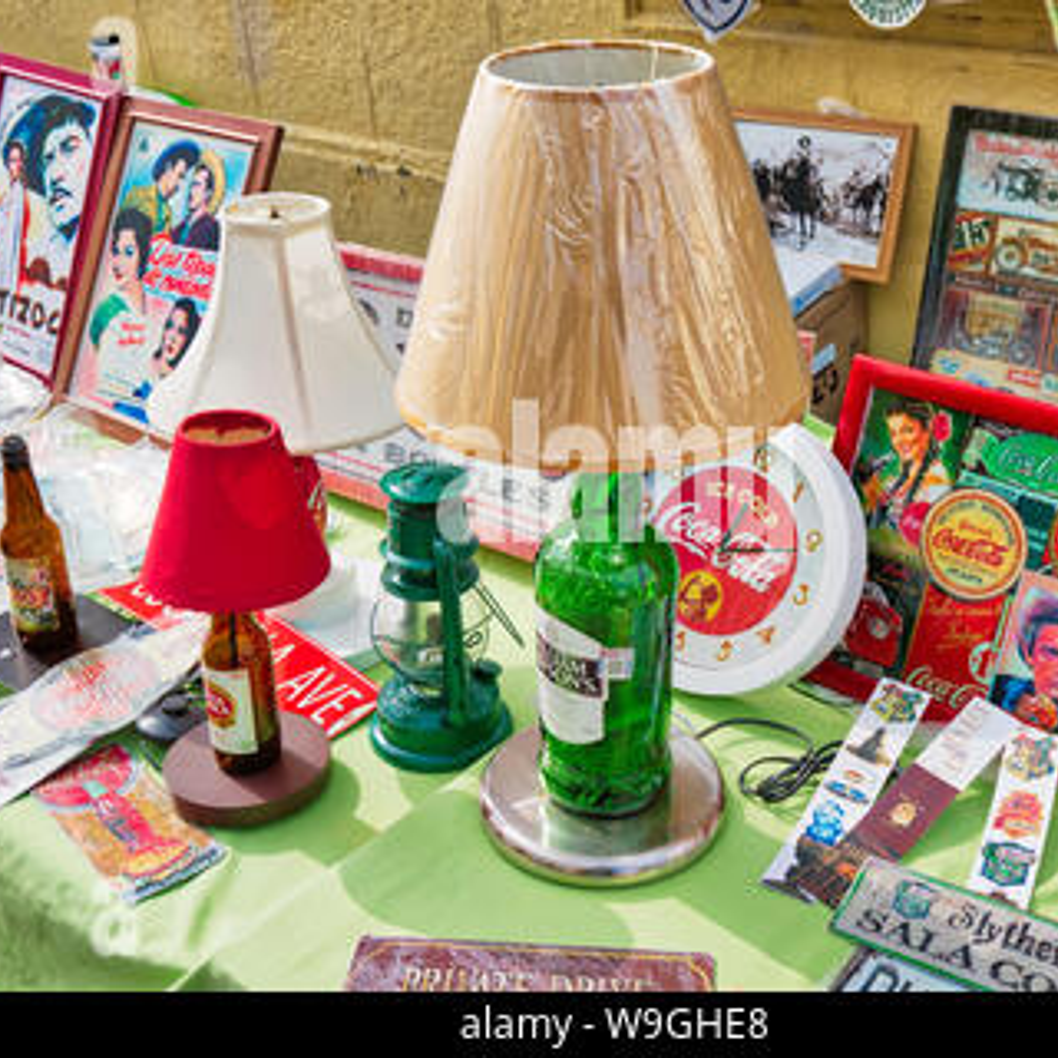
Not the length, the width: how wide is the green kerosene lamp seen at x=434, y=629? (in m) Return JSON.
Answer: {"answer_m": 0.15}
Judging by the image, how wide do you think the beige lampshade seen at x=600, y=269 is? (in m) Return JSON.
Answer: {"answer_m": 0.36}
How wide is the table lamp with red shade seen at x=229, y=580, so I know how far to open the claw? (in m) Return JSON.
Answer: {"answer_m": 0.17}
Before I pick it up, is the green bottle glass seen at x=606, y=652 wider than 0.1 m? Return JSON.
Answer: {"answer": true}
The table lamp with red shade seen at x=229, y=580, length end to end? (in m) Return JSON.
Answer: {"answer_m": 0.40}
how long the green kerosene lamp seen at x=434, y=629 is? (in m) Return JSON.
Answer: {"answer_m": 0.32}
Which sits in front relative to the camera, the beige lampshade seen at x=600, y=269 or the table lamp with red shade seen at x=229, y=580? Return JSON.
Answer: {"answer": "beige lampshade"}
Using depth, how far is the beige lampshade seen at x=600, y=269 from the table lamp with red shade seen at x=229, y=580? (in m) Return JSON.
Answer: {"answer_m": 0.50}
